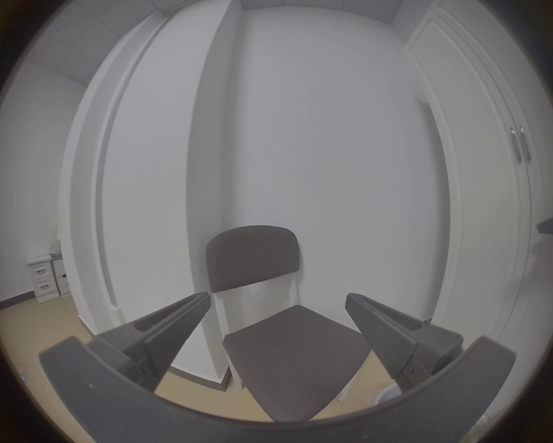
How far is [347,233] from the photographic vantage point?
2.171ft

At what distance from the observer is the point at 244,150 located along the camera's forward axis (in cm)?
67.9

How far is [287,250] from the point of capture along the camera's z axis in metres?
0.605

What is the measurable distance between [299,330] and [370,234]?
53.5 cm

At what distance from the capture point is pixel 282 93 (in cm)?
64.3

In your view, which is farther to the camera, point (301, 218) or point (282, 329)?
point (301, 218)

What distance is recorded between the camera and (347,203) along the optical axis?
65.2 cm

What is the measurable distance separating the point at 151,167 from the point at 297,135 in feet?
2.083

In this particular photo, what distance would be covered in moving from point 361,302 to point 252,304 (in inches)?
30.20

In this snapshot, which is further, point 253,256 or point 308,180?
point 308,180

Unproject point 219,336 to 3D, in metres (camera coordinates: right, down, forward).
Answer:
(-0.256, 0.512, 0.542)

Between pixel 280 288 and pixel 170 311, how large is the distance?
69.6cm

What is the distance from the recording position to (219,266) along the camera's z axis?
438mm

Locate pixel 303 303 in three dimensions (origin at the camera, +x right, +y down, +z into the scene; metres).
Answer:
(0.138, 0.416, 0.701)

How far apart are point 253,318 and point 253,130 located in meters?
0.976

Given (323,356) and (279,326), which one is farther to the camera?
(279,326)

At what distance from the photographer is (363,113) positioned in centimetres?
61.3

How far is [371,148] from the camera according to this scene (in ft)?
2.045

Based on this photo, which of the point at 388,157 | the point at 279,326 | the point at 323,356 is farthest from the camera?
the point at 388,157

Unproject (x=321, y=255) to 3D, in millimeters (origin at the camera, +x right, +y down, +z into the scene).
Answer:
(212, 158, 679)

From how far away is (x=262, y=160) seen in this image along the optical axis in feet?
2.215

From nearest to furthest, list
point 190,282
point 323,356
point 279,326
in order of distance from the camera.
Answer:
point 323,356, point 190,282, point 279,326

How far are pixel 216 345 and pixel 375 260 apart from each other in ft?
2.775
